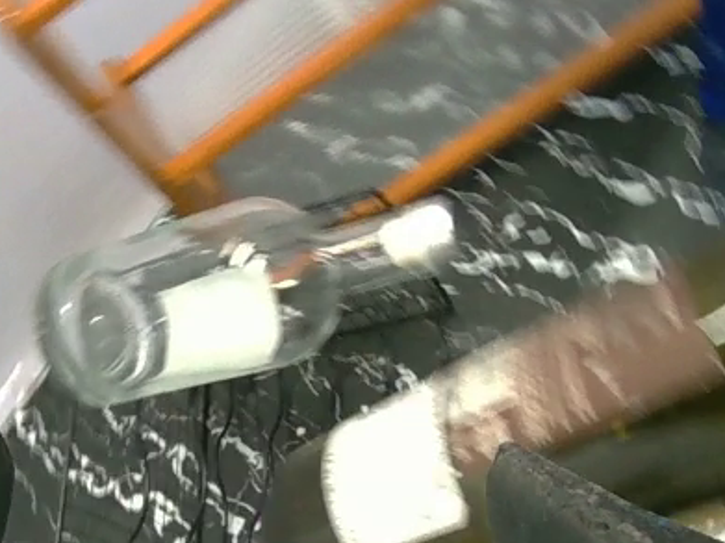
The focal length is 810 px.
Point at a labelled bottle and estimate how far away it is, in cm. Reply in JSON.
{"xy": [201, 303], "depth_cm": 43.5}
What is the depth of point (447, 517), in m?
0.244
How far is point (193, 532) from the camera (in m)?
0.571
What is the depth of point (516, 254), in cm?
54.6
